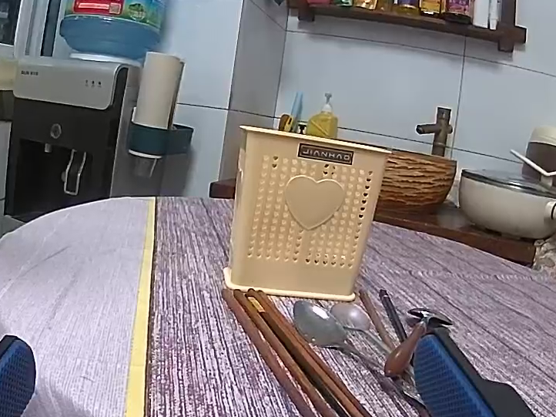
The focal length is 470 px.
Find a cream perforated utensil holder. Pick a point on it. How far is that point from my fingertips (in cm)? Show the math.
Where the fingertips would meet: at (224, 324), depth ≈ 13.1 cm
Cream perforated utensil holder: at (306, 193), depth ≈ 43.1 cm
Forward = object depth − fingertip depth = 43.1 − 13.1 = 30.0 cm
Right of the fingertips ≈ 7.6 cm
Down from the fingertips ≈ -4.2 cm
Straight-line distance = √(forward² + right² + down²) = √(30.0² + 7.6² + (-4.2)²) = 31.2 cm
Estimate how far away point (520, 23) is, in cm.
120.9
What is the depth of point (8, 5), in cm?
109.1
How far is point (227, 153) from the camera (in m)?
1.24
